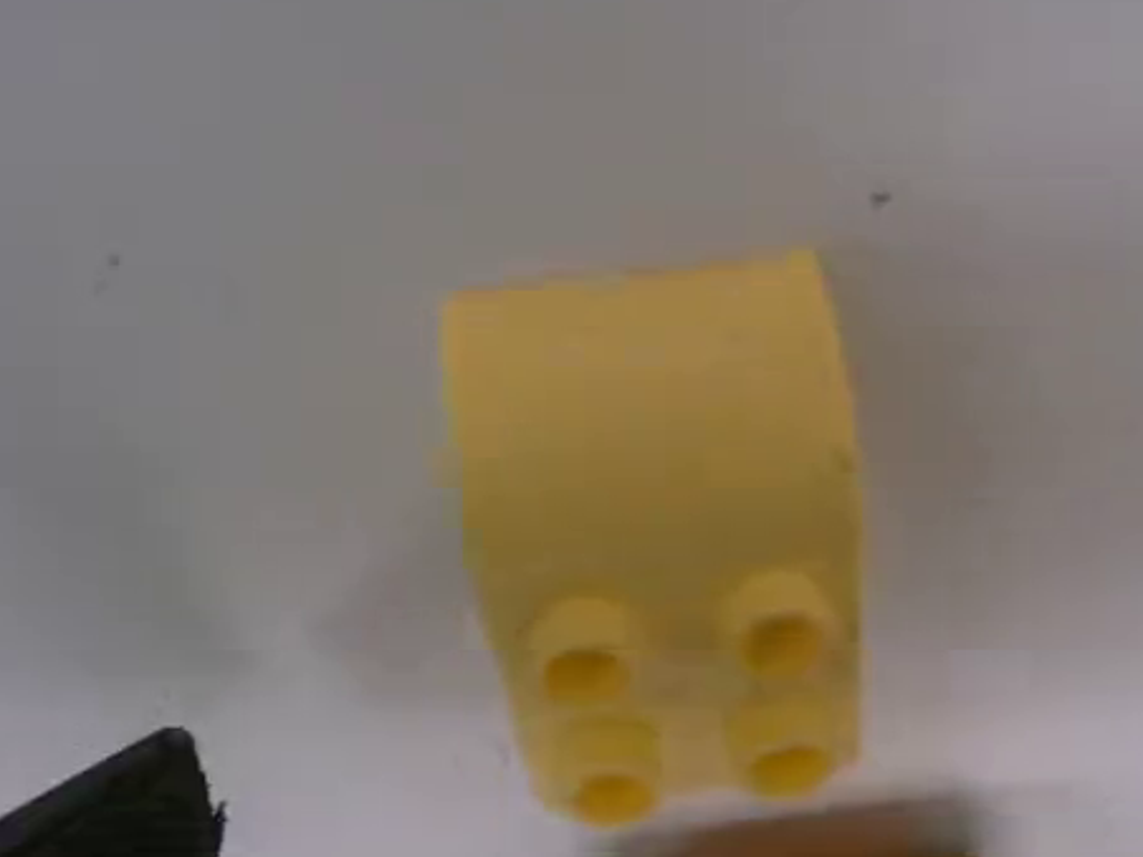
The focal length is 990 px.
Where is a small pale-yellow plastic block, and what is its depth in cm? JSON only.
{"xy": [656, 433], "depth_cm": 7.9}
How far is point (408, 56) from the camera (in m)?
0.07
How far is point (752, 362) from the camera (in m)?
0.08
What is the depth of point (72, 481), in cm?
9.2
